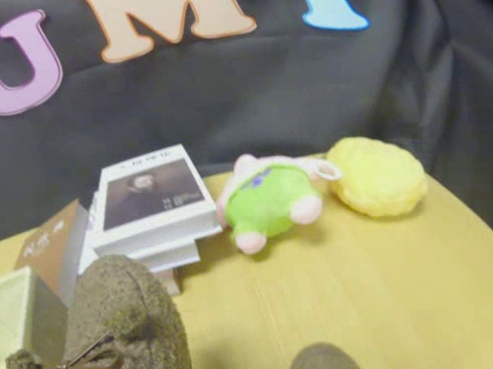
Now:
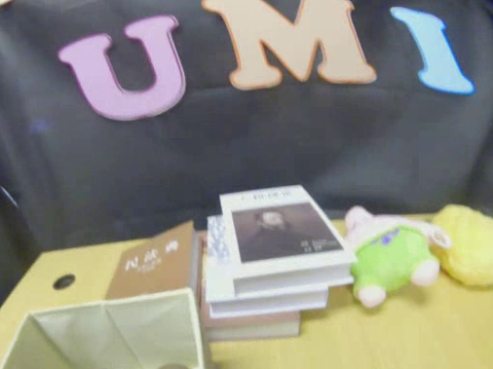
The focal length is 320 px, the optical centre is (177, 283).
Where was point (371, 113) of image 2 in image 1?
[257, 62]
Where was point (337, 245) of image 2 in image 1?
[199, 197]
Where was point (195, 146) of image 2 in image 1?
[81, 126]
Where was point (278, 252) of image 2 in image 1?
[138, 214]
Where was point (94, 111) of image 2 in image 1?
out of view
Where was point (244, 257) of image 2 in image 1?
[107, 225]
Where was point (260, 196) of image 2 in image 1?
[139, 161]
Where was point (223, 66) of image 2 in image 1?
[94, 45]
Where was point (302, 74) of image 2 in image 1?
[175, 37]
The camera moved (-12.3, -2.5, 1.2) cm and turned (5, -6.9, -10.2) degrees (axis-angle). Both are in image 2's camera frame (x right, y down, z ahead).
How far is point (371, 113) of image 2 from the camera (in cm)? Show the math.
In image 1: (257, 62)
Lens distortion: too large to triangulate
Estimated depth: about 54.9 cm
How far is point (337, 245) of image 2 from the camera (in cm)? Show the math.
In image 1: (199, 197)
Lens distortion: too large to triangulate
Estimated depth: about 40.2 cm
